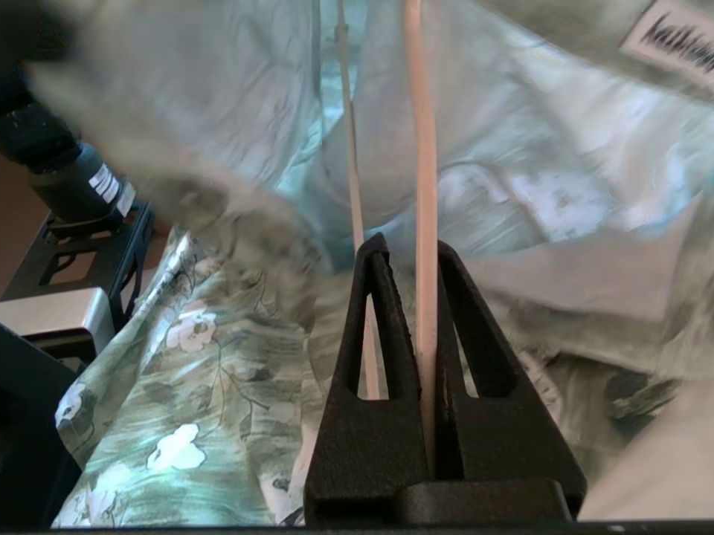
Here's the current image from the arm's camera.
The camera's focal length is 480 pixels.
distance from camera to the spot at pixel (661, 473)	7.6 inches
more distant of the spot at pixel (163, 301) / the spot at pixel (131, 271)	The spot at pixel (131, 271)
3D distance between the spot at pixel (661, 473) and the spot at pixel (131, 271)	21.7 inches
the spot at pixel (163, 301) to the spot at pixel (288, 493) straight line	9.2 inches
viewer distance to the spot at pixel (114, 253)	22.6 inches
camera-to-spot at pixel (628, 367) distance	8.5 inches
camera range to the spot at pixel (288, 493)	10.4 inches
